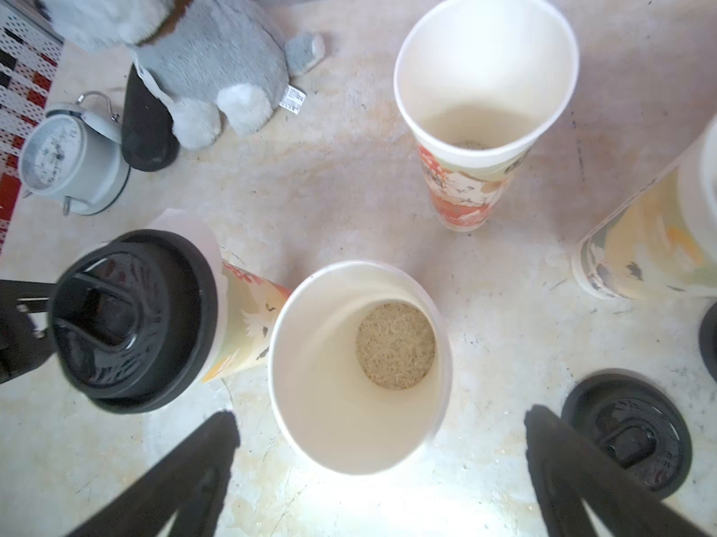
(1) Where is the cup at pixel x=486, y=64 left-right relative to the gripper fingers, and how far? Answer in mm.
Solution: Right: 67 mm.
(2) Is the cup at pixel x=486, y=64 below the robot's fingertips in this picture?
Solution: No.
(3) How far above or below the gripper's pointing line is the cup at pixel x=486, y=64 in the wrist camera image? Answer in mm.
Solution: Up: 108 mm.
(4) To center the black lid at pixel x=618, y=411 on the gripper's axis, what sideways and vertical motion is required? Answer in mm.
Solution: Right: 191 mm, down: 118 mm.
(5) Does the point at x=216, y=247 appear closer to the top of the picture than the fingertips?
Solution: Yes.
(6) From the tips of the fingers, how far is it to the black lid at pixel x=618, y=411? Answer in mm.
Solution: About 248 mm.
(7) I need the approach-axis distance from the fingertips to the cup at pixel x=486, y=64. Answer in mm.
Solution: About 161 mm.
